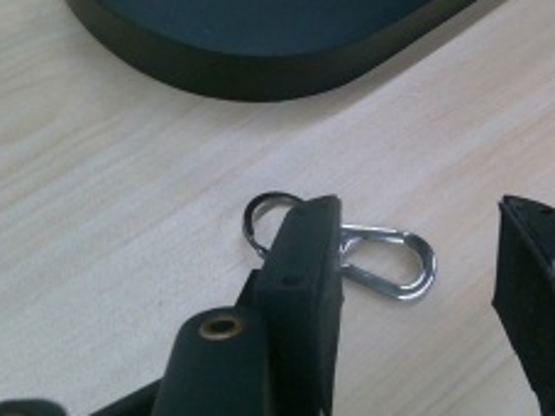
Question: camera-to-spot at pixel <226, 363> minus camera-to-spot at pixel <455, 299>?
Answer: About -0.113 meters.

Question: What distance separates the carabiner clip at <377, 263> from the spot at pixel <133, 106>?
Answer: Roughly 0.100 meters.

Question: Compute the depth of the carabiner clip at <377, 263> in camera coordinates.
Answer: 0.182 meters, roughly.

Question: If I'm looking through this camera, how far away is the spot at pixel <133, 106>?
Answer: 0.194 meters, roughly.

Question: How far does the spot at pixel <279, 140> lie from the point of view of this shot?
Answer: The camera is 0.194 meters from the spot at pixel <279, 140>.

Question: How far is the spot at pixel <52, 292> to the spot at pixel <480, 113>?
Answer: Looks like 0.164 meters.

